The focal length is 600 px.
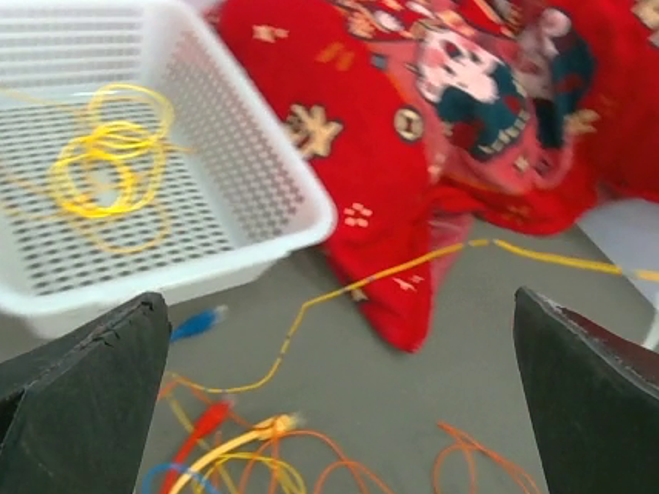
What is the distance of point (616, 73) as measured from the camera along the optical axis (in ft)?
2.074

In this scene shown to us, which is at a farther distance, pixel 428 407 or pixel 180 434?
pixel 428 407

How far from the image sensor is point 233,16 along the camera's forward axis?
66.5 centimetres

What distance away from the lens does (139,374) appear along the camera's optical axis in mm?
128

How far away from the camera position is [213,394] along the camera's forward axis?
1.542ft

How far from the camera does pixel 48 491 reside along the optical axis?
3.56 inches

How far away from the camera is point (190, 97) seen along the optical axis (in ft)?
2.020

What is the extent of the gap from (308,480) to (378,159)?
290 mm

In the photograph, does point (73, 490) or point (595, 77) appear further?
point (595, 77)

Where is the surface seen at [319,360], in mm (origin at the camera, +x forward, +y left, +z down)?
(522, 9, 98)

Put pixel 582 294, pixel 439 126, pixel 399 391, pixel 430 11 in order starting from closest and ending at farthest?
pixel 399 391 < pixel 439 126 < pixel 430 11 < pixel 582 294

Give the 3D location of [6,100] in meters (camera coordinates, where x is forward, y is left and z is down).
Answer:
(0.583, 0.316, -0.143)

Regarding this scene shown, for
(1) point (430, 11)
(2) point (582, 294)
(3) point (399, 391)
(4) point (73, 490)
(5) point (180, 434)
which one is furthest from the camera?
(2) point (582, 294)

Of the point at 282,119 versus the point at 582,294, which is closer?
the point at 282,119

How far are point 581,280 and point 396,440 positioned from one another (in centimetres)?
35.0

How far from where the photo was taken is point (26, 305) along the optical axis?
0.355m

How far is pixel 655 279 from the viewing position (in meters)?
0.741

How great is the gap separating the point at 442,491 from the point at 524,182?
370mm

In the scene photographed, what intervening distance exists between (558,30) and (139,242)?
48.3 cm

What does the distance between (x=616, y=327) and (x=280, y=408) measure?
42.0 cm

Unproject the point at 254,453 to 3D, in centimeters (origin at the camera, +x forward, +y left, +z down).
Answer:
(44.9, 5.5, 15.2)

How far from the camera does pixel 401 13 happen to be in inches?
24.60

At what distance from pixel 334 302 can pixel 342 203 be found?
0.093 metres
